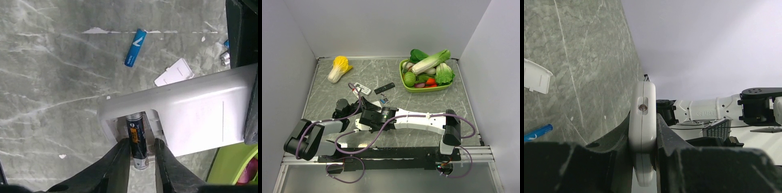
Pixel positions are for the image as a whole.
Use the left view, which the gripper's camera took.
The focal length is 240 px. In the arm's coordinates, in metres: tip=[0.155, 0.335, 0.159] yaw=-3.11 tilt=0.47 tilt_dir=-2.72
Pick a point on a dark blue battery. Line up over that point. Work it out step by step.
Dark blue battery: pixel (135, 133)
Going straight down, the gripper lands at: (140, 143)
Error right in the picture ≈ -0.005 m
Error up in the picture ≈ 0.013 m
Picture right, in the arm's axes = (cos(yaw), sin(yaw)) = (cos(-3.11), sin(-3.11)) = (-1.000, -0.032)
Picture up, in the arm's axes = (-sin(yaw), cos(yaw)) = (0.032, -1.000)
Move = error right × picture right + error up × picture up = -0.005 × (-1.000, -0.032) + 0.013 × (0.032, -1.000) = (0.005, -0.013) m
New position = tip + move = (0.155, 0.335) + (0.005, -0.013) = (0.160, 0.322) m
Length of the move = √(0.005² + (-0.013)²) = 0.014 m
Lined up before the move (within 0.02 m)? 0.014 < 0.02, so yes
